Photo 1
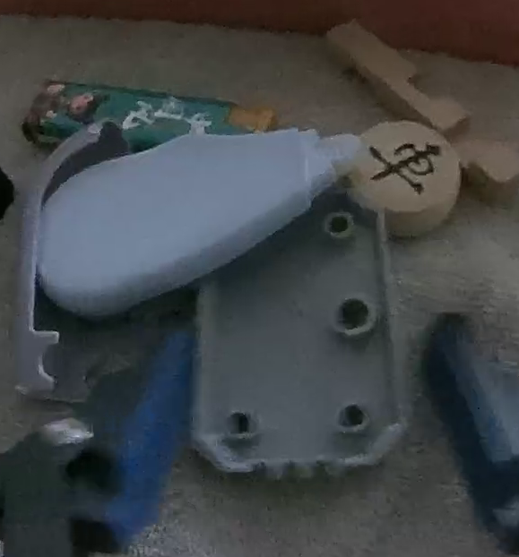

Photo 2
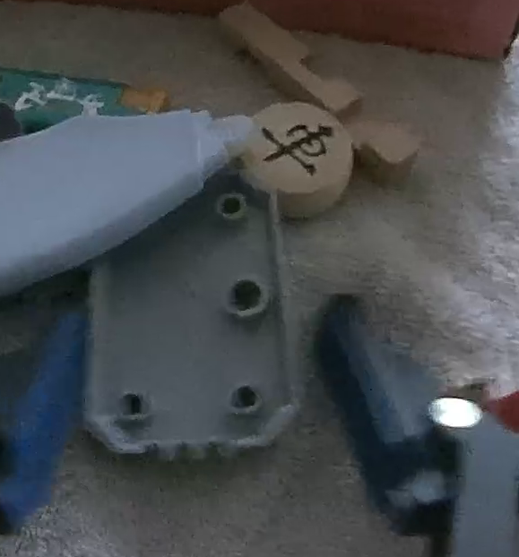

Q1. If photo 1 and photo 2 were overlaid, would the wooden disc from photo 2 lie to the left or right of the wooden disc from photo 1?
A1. left

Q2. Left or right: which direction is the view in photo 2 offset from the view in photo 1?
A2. right

